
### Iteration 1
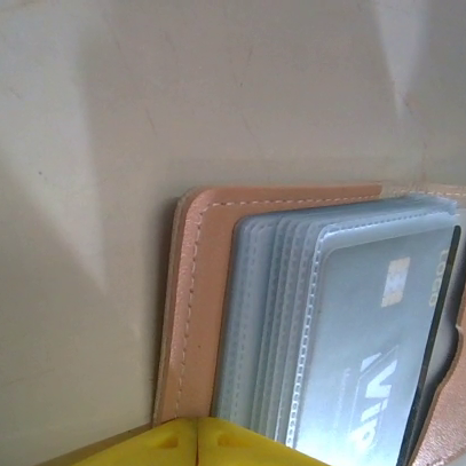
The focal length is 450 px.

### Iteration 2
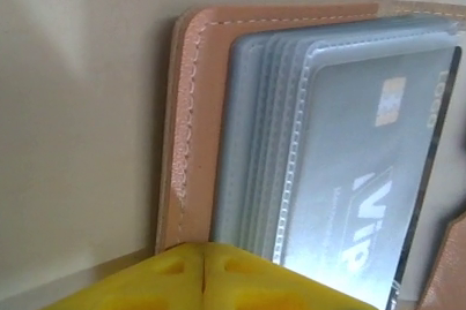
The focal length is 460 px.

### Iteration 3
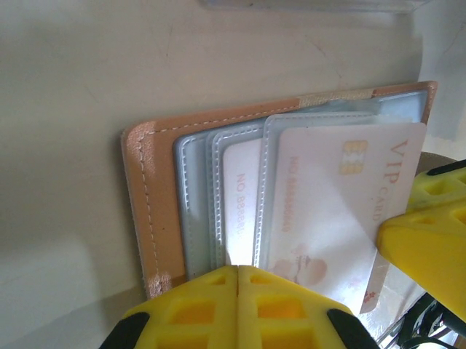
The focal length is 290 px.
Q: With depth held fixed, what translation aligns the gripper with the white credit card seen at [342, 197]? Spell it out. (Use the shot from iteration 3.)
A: Right by four centimetres, up by two centimetres.

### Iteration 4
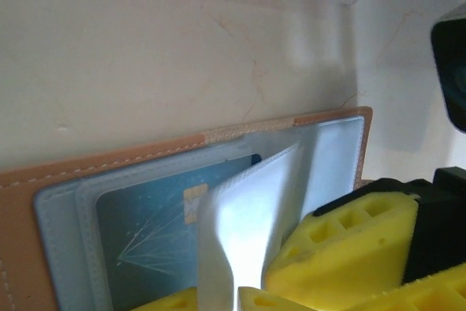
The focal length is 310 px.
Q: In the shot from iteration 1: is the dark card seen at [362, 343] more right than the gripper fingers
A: Yep.
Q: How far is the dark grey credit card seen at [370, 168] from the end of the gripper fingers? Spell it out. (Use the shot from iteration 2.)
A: Four centimetres.
